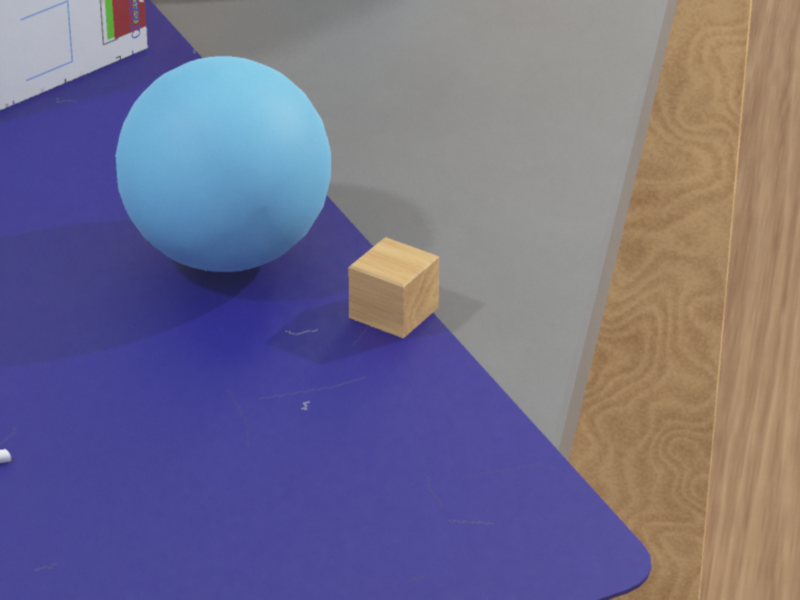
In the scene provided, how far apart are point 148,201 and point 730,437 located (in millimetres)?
1167

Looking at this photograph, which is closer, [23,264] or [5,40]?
[23,264]

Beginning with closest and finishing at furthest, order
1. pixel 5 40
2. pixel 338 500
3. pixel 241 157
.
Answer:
1. pixel 338 500
2. pixel 241 157
3. pixel 5 40

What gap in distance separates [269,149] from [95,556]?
5.65 inches

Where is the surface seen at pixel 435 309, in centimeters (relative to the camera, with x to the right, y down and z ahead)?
(1.1, 0.3, 81.0)

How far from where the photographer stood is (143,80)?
0.93 meters

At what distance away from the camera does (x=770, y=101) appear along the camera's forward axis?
2313 millimetres

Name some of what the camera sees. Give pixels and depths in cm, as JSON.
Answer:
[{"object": "ball", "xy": [223, 164], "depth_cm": 78.4}]

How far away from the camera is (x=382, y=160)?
2.910ft

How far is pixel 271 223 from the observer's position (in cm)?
79.5

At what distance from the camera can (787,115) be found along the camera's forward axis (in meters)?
2.29

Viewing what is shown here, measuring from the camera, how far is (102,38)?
3.048 feet

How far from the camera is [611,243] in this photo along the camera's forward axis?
0.86 metres

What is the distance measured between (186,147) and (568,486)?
0.15m

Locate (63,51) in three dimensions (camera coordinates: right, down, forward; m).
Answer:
(-0.117, -0.087, 0.919)

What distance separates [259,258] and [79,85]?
5.96 inches

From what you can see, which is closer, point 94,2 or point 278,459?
point 278,459

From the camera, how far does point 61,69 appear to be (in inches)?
36.29
